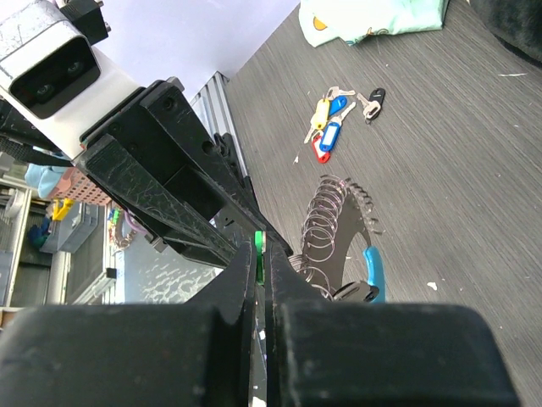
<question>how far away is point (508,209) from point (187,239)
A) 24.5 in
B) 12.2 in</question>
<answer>B)</answer>
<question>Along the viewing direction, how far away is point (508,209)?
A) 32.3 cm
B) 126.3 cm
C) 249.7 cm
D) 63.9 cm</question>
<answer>A)</answer>
